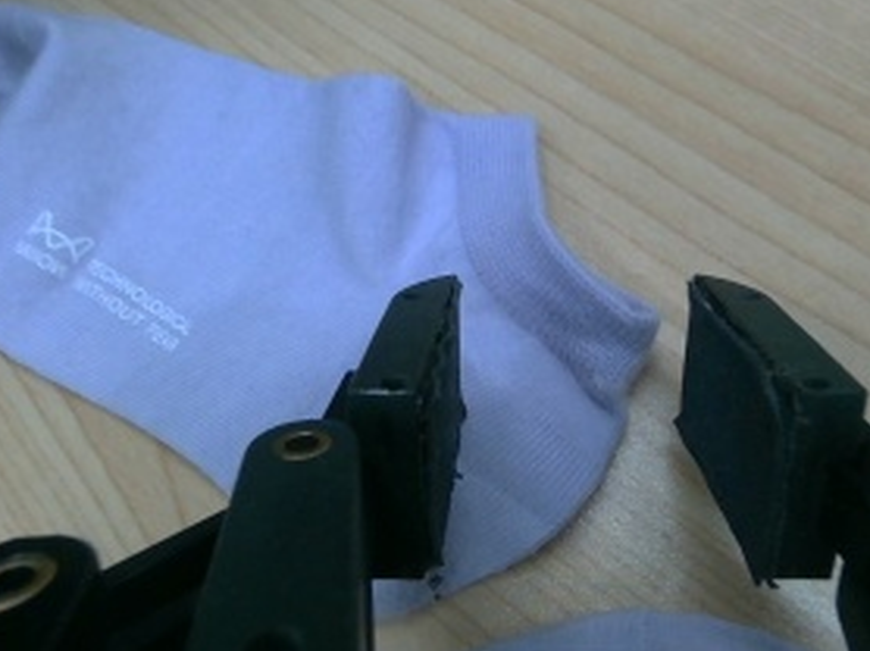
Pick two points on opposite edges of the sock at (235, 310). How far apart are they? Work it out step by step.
Physical span ≈ 8.3 cm
Edge pixels: (150, 434), (394, 82)
Apparent span = √((394 - 150)² + (434 - 82)²) = 428 px
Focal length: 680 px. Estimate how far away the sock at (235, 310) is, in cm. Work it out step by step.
Distance from the camera = focal length × physical span / apparent span = 680 × 8.3 / 428 = 13.2 cm
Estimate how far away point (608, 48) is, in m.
0.16
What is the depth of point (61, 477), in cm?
12.4
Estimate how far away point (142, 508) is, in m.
0.12
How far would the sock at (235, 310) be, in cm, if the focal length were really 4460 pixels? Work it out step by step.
Distance from the camera = focal length × physical span / apparent span = 4460 × 8.3 / 428 = 86.5 cm
